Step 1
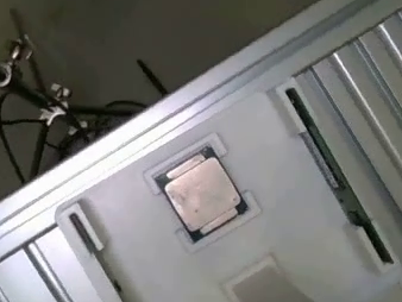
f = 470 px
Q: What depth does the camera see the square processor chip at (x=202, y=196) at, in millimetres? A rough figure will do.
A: 320mm
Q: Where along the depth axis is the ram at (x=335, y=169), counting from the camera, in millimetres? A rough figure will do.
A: 324mm
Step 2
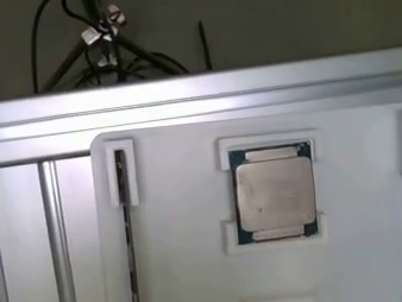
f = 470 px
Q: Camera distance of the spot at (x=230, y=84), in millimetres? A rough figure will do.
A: 277mm
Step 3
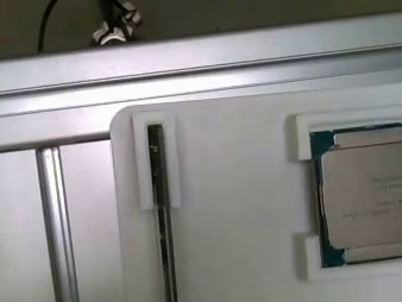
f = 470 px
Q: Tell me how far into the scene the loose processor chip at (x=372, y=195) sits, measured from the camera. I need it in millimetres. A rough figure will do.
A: 184mm
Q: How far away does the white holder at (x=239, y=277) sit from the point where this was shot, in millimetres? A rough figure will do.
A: 188mm
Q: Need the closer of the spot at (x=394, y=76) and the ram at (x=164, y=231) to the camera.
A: The ram at (x=164, y=231)
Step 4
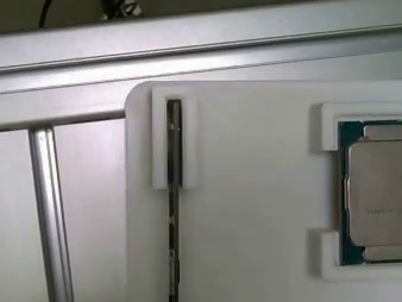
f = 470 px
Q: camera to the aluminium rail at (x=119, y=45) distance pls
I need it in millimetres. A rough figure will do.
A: 184mm
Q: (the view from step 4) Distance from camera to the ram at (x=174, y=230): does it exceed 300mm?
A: No
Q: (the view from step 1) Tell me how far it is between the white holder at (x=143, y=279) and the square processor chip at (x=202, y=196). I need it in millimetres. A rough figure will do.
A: 72mm
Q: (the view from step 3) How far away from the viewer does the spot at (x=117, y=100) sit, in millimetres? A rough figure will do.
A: 193mm
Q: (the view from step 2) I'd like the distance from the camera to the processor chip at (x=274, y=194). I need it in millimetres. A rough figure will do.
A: 261mm
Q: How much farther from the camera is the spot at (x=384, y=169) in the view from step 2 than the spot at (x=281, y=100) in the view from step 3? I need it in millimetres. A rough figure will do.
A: 89mm
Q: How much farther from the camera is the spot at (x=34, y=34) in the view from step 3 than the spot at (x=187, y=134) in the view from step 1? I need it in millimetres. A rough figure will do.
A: 670mm
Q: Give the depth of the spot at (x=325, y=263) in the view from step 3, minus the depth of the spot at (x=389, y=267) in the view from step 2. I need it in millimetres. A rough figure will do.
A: -100mm
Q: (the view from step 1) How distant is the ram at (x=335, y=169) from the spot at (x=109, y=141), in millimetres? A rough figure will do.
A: 157mm
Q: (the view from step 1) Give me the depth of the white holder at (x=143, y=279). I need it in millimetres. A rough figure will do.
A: 324mm
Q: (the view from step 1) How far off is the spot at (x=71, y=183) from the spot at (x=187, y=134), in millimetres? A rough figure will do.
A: 90mm
